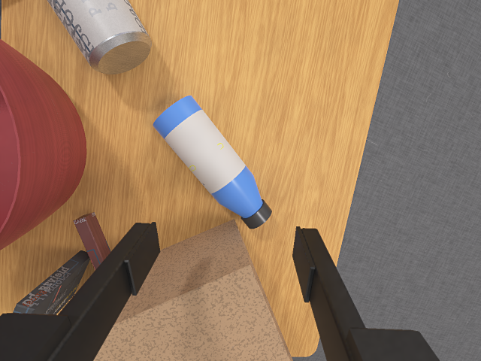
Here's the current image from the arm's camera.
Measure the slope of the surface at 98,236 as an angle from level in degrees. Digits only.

89

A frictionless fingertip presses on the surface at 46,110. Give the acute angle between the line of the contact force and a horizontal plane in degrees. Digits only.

5

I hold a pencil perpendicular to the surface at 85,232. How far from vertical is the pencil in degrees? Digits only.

1

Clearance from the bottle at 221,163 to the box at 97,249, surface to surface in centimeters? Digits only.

10.4

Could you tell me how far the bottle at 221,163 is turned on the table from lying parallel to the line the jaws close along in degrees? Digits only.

51

